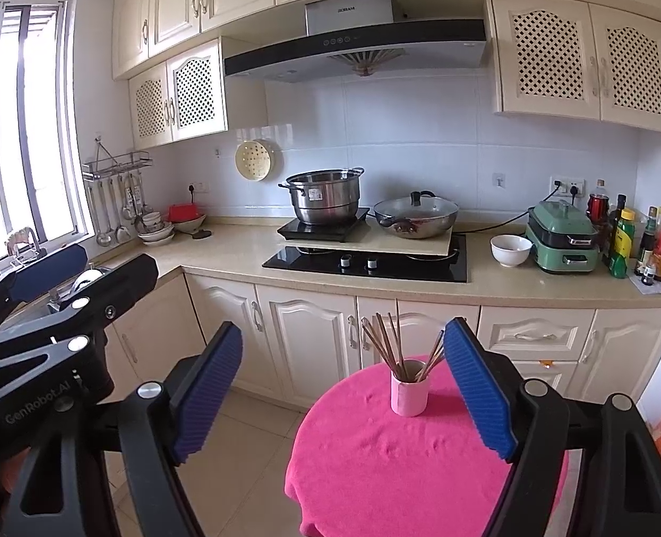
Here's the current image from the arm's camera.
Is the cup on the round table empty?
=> No, it holds several sticks.
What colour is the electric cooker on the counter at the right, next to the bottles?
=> Green
The surface at (x=530, y=20) or the pink cloth near (x=394, y=484): which one is farther away from the camera? Return JSON.
=> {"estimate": "surface at (x=530, y=20)"}
I need the actual distance from the pink cloth near (x=394, y=484) to the pink cup near (x=409, y=393), not the on-screen one. Measure in centimetres. Round it. Return JSON.
=> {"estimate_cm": 19}
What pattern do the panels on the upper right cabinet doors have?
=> They have a criss-cross lattice pattern.
What's the depth of the surface at (x=164, y=135) in this frame in centimetres? Round it. Return JSON.
=> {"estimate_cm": 146}
